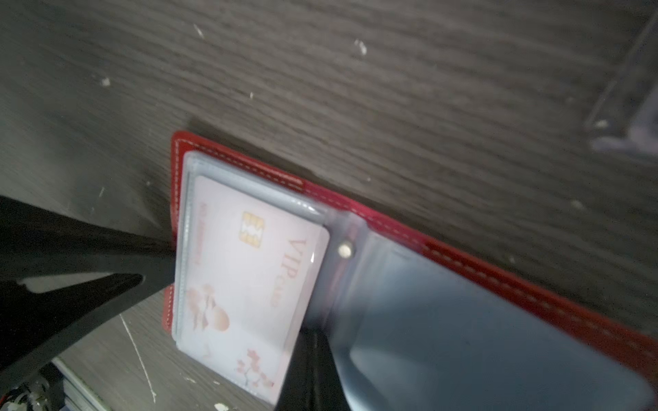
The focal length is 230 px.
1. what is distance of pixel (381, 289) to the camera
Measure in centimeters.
Approximately 7.9 cm.
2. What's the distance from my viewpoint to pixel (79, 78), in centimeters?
The camera is 11.4 cm from pixel (79, 78).
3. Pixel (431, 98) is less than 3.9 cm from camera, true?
No
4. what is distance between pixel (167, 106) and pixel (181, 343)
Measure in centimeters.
Roughly 10.4 cm in a straight line.
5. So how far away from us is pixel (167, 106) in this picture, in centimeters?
9.7 cm or so.
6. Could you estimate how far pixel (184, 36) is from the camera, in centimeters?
It's about 8.6 cm away.
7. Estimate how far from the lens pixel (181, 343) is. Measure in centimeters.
Depth: 11.3 cm.
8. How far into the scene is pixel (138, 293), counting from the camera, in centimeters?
Maybe 10.4 cm.
